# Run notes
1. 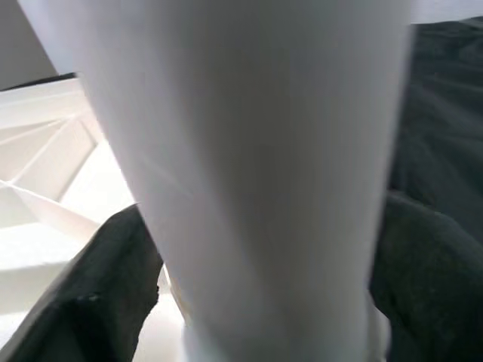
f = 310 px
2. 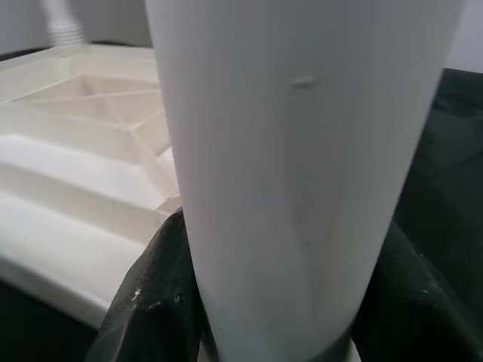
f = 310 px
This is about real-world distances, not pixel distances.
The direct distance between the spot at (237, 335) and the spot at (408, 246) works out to 0.039m.
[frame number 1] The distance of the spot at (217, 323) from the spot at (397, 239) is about 0.044m.
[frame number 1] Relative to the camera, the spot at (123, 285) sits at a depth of 0.063m.
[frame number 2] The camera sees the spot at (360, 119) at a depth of 0.045m.
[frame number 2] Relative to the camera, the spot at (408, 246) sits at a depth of 0.062m.
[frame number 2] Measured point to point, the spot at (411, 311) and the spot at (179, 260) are 0.044m apart.
